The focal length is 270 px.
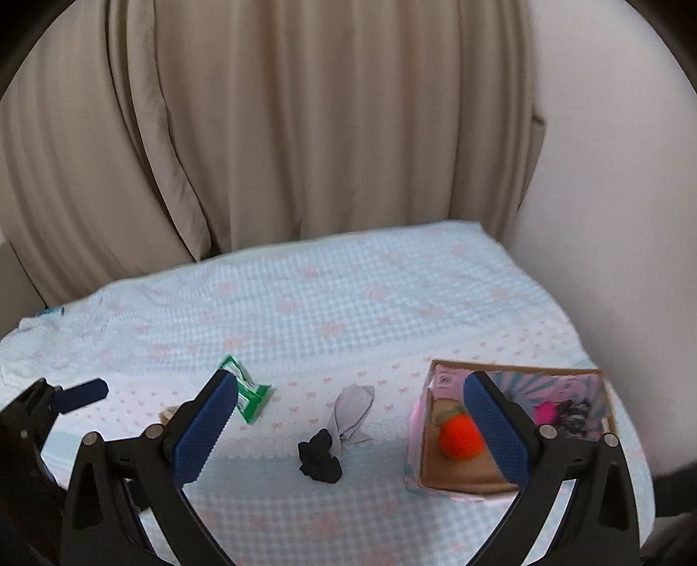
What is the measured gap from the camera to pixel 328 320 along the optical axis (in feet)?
1.75

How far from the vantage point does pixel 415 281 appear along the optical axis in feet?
1.95

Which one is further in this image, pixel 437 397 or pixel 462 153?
pixel 462 153

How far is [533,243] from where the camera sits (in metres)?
0.70

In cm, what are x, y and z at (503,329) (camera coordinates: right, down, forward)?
(32.3, 6.6, 48.6)

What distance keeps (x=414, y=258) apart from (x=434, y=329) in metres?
0.20

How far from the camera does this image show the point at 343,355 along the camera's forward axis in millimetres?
474

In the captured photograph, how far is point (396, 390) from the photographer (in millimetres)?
417

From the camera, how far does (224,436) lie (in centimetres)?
35.9

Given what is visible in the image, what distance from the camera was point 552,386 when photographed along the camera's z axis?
1.022 ft

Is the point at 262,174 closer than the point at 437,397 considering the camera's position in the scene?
No

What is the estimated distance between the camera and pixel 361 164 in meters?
0.68

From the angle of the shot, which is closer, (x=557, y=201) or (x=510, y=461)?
(x=510, y=461)

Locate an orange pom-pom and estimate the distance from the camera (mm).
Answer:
[460,442], 292 mm

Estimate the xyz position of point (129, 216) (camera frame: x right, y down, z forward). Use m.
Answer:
(-0.683, -0.255, 0.596)

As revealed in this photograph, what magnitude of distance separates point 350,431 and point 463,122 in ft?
2.74

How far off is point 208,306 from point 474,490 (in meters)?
0.62

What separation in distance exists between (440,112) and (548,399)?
2.386ft
